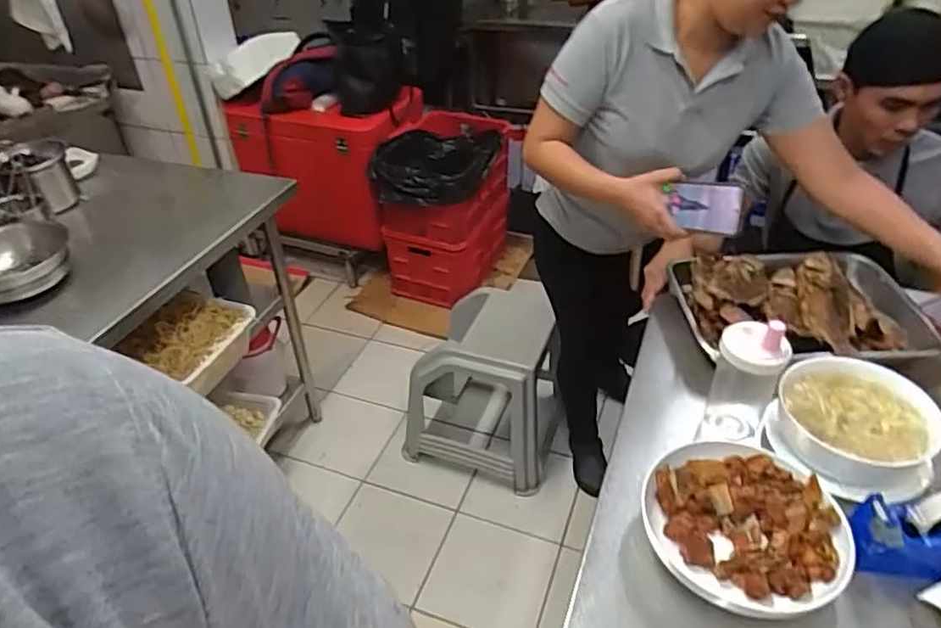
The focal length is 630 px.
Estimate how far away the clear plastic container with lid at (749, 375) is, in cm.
86.3
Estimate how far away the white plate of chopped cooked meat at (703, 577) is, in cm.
74.9
